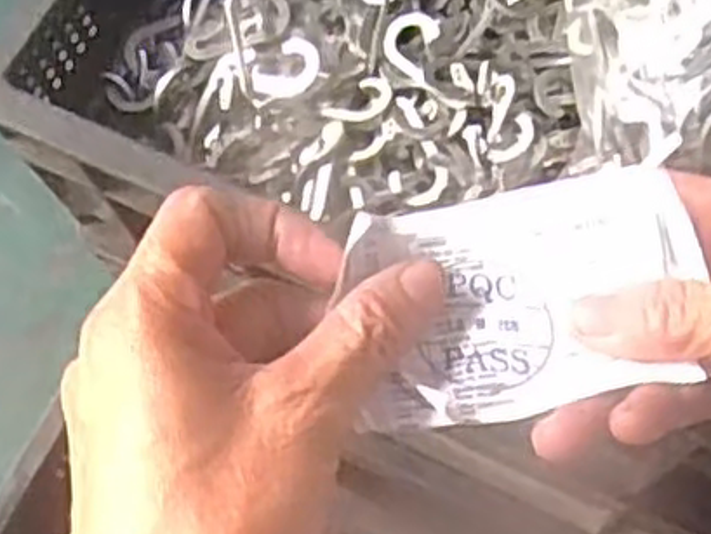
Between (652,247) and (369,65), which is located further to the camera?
(369,65)

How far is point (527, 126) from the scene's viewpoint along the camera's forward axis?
34.2cm

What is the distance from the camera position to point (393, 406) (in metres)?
0.264

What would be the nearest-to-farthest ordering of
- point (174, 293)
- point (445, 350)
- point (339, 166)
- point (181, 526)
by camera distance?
point (181, 526) → point (174, 293) → point (445, 350) → point (339, 166)

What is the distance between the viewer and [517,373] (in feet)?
0.891

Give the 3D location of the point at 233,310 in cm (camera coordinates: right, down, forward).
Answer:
(-3.1, 1.1, 27.8)

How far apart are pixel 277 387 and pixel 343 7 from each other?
7.03 inches

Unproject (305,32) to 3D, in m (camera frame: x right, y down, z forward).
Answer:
(-0.017, -0.081, 0.378)

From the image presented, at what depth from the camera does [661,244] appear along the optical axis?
0.283 meters

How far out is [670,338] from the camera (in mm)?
264

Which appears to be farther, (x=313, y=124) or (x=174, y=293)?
(x=313, y=124)

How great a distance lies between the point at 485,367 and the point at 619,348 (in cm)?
3.4

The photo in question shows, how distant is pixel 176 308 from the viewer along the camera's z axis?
0.243m

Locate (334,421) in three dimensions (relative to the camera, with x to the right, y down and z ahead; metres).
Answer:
(-0.005, 0.034, 0.242)

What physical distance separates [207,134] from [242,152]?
1.7 cm

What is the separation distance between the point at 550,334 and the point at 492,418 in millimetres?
30

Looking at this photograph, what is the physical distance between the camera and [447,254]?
0.937 feet

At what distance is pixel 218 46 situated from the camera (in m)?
0.372

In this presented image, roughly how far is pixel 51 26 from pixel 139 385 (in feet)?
0.547

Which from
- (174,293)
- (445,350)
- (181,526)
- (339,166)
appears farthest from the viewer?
(339,166)

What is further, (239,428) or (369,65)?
(369,65)

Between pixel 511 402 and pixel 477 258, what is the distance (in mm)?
41

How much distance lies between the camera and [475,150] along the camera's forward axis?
1.134ft
